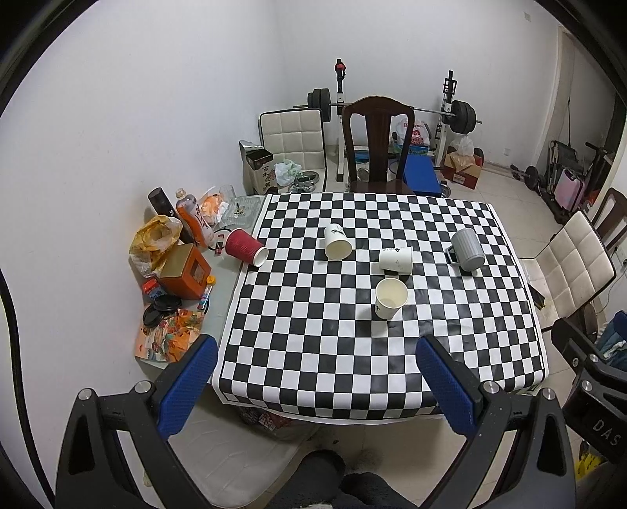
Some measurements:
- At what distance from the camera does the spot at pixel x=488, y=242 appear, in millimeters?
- 645 millimeters
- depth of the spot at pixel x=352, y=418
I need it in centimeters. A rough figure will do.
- 46 centimeters
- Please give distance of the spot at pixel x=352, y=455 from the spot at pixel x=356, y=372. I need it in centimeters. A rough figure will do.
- 72 centimeters
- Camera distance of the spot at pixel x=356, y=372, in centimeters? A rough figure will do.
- 47 centimeters
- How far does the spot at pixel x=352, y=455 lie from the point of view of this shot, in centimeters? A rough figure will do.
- 83 centimeters
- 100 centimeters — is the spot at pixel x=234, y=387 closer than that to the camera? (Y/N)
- Y
